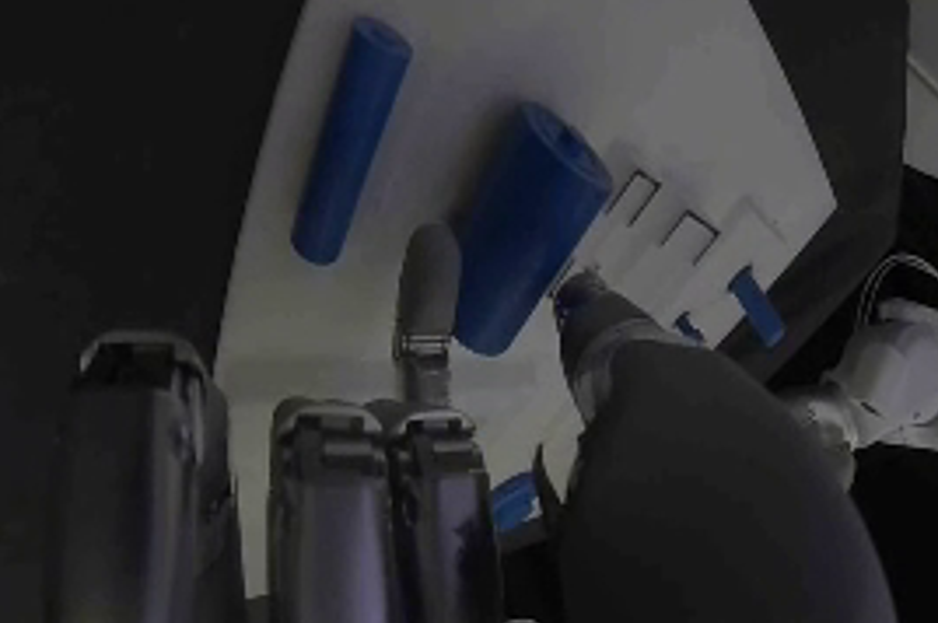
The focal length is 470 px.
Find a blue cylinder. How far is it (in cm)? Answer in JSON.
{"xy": [547, 187], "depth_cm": 12.0}
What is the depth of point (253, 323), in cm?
13.2
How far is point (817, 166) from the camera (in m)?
0.254
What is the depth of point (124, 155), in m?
0.084
